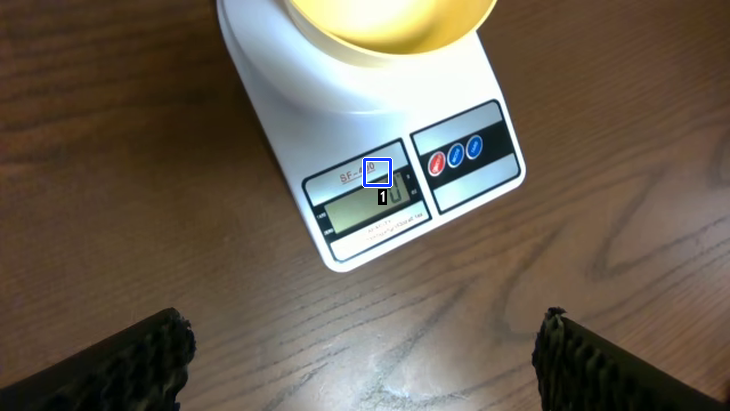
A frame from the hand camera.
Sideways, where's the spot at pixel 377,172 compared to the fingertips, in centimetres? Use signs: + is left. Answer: -0.5
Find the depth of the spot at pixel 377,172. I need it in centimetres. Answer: 22.6
